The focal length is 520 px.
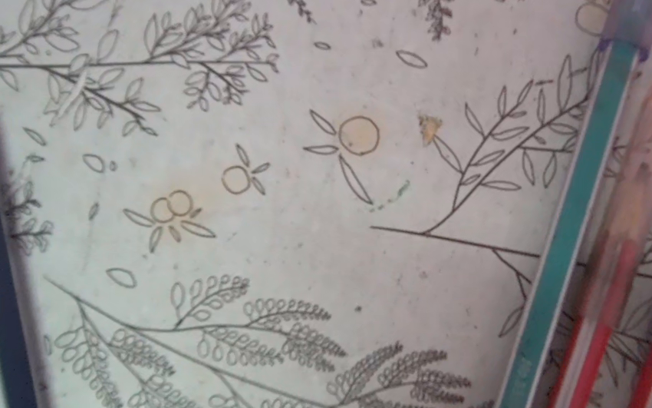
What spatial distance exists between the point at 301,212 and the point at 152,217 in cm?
3.2

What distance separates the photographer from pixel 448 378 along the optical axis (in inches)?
4.12

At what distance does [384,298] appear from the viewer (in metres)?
0.109

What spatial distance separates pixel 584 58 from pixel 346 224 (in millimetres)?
61

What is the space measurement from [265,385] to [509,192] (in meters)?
0.064

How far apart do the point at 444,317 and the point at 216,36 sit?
75 mm

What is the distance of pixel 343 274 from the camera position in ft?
0.366

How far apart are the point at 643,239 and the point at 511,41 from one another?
48 mm

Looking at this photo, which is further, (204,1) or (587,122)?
(204,1)

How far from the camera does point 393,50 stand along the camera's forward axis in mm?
113

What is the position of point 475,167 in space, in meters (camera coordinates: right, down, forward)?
(0.032, -0.007, 0.106)

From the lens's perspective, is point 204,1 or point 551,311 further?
point 204,1

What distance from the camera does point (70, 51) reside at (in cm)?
13.0

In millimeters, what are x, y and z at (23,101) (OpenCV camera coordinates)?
(-62, -20, 132)

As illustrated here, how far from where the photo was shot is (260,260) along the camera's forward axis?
0.116 m

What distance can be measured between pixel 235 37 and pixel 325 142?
0.096 feet

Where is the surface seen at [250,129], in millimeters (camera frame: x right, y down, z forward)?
(-15, -15, 119)

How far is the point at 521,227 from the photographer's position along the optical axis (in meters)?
0.103

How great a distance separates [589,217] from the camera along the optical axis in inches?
3.80

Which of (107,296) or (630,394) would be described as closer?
(630,394)

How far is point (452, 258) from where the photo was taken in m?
0.106
